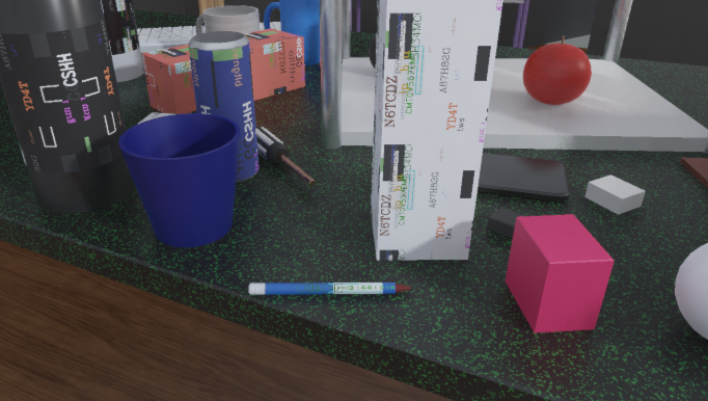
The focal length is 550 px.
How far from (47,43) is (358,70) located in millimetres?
466

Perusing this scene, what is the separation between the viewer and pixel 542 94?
65.2cm

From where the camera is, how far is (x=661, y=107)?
67.1cm

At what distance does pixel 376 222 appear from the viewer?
1.384ft

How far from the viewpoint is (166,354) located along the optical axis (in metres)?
1.550

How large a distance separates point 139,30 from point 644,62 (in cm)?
87.1

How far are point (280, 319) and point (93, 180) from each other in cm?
21.9

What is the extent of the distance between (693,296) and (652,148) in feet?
1.020

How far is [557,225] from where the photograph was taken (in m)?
0.366

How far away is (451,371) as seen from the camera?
0.335 metres

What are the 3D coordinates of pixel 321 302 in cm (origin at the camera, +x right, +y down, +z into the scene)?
(-2.2, 6.9, 37.8)

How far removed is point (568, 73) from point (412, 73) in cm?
35.2

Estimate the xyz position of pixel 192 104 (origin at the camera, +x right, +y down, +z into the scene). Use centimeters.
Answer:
(-19.7, -11.7, 66.5)

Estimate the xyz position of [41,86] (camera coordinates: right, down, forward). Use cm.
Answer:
(-24.2, -8.8, 41.6)

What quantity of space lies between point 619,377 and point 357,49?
74.6cm

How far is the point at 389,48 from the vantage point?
1.120ft

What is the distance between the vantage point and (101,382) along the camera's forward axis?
145.7cm

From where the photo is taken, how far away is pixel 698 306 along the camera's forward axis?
13.08 inches
